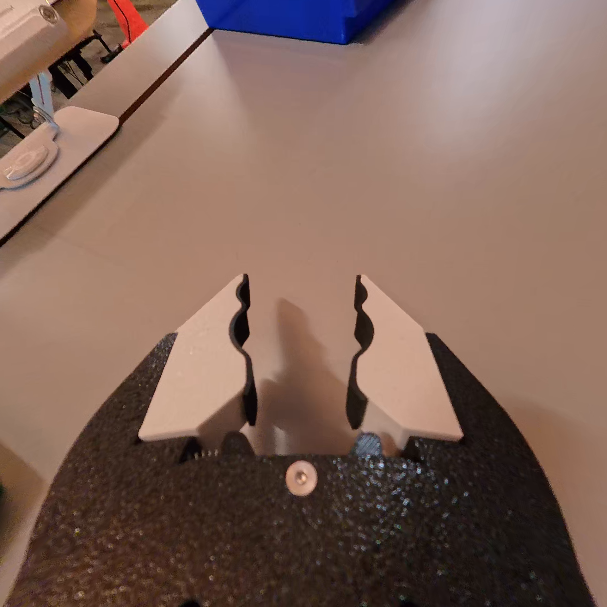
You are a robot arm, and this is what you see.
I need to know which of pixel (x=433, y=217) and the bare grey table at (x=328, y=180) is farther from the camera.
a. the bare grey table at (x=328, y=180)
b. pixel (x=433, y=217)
a.
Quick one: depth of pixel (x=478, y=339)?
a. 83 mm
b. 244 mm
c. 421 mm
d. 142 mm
d.
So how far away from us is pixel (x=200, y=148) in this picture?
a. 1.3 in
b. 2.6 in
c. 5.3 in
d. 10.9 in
d.
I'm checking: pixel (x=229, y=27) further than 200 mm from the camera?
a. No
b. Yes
b.
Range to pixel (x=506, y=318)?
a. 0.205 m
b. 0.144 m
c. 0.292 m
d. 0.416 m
b.
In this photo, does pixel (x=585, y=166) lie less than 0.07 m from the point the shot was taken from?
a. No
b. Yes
a.
